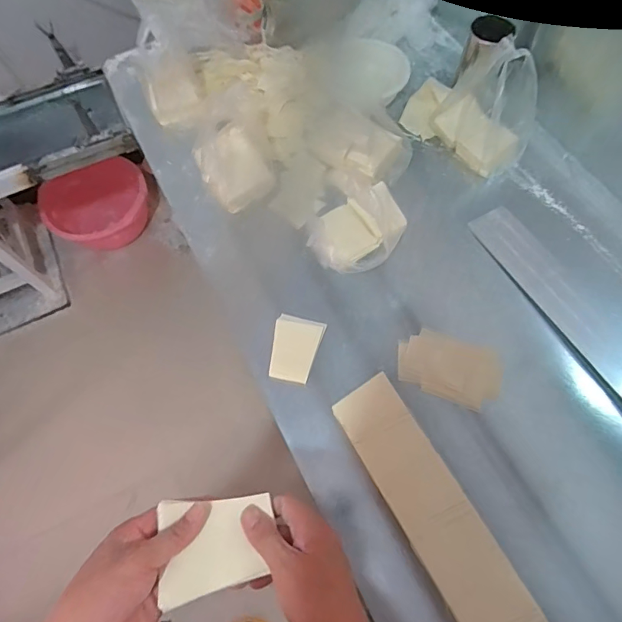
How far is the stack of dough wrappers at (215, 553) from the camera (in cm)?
41.0
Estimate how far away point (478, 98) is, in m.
0.80
